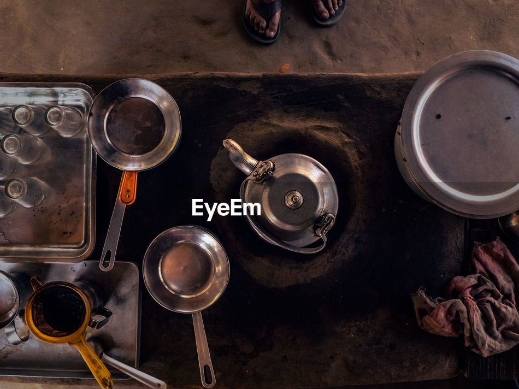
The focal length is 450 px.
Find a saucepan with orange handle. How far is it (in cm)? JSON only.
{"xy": [132, 141], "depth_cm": 97.3}
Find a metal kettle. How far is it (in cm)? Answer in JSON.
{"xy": [287, 198], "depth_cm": 87.8}
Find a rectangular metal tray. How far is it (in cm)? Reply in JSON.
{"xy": [57, 170], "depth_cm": 102.5}
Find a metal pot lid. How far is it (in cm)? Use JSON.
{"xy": [479, 134], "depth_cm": 84.6}
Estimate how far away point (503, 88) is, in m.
0.86
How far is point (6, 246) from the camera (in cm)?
101.8
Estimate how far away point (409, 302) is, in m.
1.02
